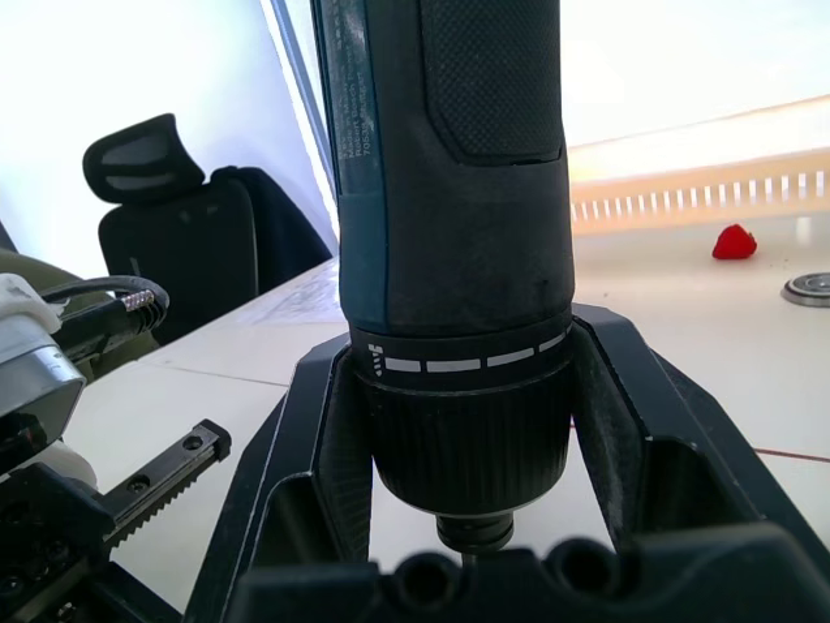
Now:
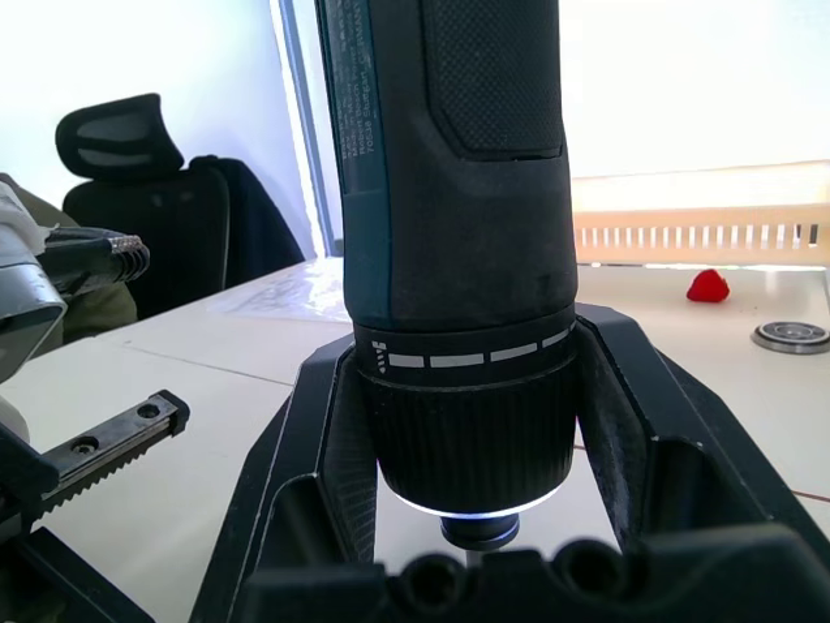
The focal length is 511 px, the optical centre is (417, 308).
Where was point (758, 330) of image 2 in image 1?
[788, 285]
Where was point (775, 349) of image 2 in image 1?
[807, 304]
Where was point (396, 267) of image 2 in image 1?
moved
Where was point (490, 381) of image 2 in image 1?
moved
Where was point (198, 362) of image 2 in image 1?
[235, 376]
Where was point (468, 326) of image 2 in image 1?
moved
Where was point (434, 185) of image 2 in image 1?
moved
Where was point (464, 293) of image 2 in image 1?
moved
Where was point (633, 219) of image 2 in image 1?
[651, 180]
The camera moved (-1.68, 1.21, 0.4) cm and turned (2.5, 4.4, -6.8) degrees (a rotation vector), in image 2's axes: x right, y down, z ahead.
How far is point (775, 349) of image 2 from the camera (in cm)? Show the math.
Same point in image 1: (807, 304)
Lens distortion: small
Without the rotation = (807, 304) rotated by (-2.5, -4.4, 6.8) degrees = (746, 368)
Shift in x = 746 - 775 = -29 px
Pixels from centre = 746 - 417 = 329 px
Depth = (focal length × move right - pixels from centre × move ahead) / shift = (511 × (-1.68) - 329 × 0.4) / (-29) = (-858.48 - 131.6) / (-29) = -990.08 / (-29) = 34.1 cm
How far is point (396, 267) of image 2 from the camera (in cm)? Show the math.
Same point in image 1: it moved, so can't triangulate
Depth ≈ 7.1 cm
